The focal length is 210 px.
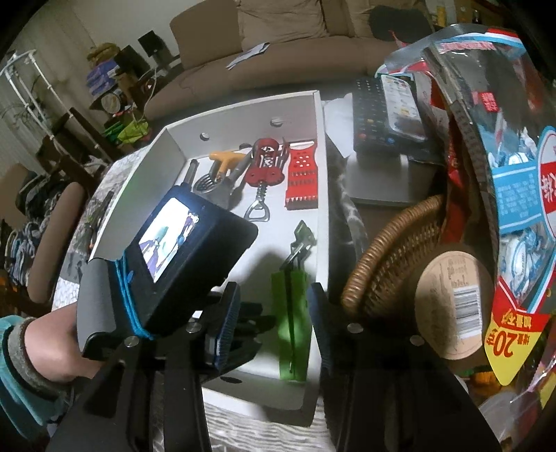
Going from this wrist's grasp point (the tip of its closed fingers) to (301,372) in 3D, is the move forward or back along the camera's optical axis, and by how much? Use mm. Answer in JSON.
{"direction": "forward", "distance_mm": 52}

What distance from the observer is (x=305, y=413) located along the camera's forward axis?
0.343 ft

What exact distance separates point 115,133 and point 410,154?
76.92 inches

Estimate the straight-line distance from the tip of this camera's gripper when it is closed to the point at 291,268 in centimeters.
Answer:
11.5

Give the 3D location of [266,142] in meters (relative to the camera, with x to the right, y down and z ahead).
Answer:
(-0.014, -0.157, 0.358)

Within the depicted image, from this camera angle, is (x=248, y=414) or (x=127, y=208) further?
(x=127, y=208)

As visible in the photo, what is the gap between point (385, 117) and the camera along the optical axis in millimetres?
194

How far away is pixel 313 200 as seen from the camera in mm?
294

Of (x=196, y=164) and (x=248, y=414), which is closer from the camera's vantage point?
(x=248, y=414)

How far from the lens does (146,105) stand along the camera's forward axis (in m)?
0.989

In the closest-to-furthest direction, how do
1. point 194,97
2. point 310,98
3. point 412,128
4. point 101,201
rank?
point 412,128 → point 310,98 → point 101,201 → point 194,97

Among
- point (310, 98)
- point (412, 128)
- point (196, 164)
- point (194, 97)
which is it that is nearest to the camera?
point (412, 128)

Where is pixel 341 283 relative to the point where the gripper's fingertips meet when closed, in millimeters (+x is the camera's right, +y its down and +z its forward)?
(76, 24, 104)

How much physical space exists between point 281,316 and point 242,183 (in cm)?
23.5

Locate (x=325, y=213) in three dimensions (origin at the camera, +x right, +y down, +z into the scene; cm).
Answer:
(4.4, -1.4, 17.7)

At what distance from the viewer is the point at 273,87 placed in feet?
2.645

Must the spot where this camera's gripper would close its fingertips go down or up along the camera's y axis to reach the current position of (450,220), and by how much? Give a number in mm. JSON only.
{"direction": "up", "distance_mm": 46}

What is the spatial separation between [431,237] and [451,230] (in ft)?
0.191

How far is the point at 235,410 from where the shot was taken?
114 millimetres

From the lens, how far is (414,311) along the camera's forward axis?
11.4 cm

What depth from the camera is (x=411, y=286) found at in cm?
12.7

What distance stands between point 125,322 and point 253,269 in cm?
18.5

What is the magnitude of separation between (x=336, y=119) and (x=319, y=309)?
0.239 m

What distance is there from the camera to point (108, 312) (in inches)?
4.24

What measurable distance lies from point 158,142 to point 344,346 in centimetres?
44.0

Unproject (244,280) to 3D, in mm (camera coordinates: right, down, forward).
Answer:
(-39, 65, 275)
